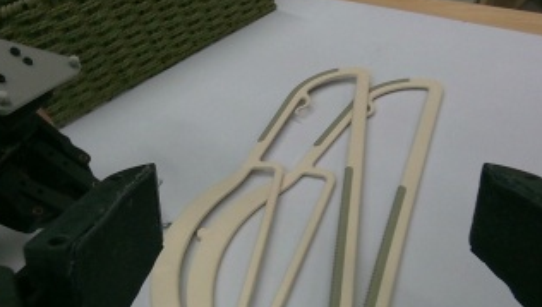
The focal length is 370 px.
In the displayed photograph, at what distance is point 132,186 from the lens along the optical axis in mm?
82

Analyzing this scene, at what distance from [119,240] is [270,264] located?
0.543 ft

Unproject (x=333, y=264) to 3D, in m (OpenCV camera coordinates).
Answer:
(0.037, 0.066, 0.220)

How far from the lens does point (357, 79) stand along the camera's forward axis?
0.357 metres

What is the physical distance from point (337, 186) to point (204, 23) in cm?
29.4

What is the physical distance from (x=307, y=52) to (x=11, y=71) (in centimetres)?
29.2

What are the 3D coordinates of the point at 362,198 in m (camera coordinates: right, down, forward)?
(0.063, 0.031, 0.254)

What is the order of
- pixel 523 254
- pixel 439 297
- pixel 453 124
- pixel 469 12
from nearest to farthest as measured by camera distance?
pixel 523 254 < pixel 439 297 < pixel 453 124 < pixel 469 12

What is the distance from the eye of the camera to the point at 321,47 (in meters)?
0.422

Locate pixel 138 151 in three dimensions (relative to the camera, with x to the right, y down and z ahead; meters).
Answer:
(-0.120, -0.002, 0.341)

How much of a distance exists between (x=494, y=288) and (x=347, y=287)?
0.253 ft

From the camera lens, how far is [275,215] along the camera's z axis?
0.257 m

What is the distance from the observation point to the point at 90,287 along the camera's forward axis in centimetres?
6.5

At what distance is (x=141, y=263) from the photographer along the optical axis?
8.4 cm

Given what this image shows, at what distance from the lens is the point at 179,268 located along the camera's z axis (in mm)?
238

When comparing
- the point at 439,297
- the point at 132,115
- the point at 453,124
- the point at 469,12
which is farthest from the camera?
the point at 469,12

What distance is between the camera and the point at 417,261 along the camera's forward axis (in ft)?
0.695

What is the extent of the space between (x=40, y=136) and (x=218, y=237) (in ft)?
0.437

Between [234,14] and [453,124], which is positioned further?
[234,14]

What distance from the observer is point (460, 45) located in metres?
0.373

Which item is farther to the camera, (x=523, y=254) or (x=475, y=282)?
(x=475, y=282)

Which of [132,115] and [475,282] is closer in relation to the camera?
[475,282]

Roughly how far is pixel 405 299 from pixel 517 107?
7.62 inches
